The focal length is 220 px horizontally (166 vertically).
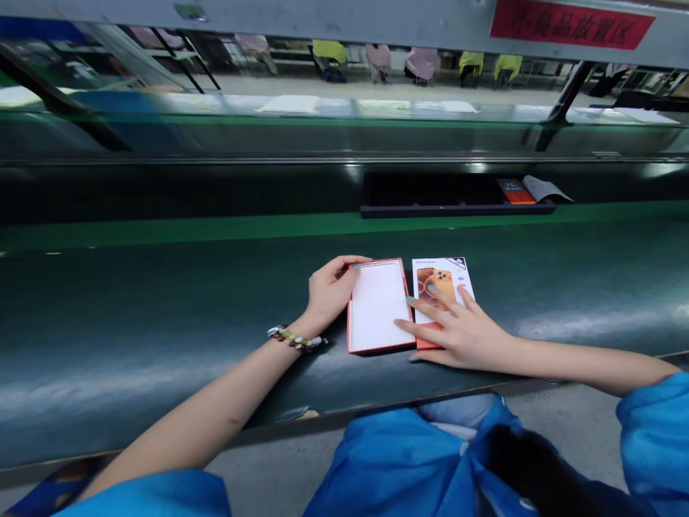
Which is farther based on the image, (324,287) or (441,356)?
(324,287)

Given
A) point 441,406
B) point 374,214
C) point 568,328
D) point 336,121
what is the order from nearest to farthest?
point 568,328 → point 441,406 → point 374,214 → point 336,121

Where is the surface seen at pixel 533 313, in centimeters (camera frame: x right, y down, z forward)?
(30.2, 12.7, 29.2)

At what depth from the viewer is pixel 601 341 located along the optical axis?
0.233m

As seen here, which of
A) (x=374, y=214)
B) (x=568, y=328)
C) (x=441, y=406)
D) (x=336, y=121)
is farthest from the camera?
(x=336, y=121)

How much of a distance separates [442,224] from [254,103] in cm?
124.3

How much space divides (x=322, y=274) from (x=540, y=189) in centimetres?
62.7

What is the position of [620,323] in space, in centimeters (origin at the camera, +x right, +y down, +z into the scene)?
(44.2, 15.1, 23.3)

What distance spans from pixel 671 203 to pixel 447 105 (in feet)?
3.827

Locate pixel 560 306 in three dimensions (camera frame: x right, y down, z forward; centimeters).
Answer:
(35.7, 11.4, 28.4)

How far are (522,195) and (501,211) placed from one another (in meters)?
0.120

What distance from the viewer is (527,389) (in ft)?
2.268

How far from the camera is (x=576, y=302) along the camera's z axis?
10.94 inches

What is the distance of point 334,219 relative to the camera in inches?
22.53

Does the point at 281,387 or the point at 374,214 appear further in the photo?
the point at 374,214

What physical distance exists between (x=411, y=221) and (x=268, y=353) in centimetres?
38.5

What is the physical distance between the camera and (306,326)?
1.121 feet

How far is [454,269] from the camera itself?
33.3 centimetres

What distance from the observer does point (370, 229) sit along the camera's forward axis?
1.699ft

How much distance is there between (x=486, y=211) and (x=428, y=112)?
96.1 centimetres

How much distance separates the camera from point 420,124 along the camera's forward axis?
1043 mm

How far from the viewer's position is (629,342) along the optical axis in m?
0.216

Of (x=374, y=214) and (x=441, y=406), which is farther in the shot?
(x=374, y=214)
